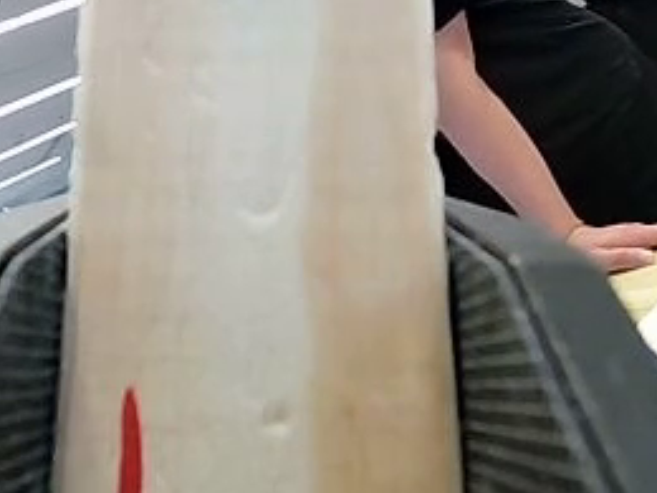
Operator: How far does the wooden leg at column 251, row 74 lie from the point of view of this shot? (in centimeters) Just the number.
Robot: 7.9
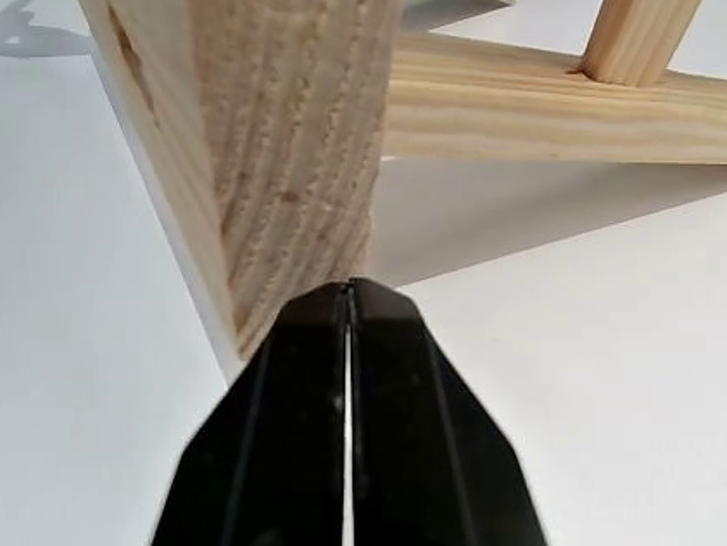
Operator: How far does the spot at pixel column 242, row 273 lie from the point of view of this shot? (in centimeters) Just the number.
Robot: 10.6
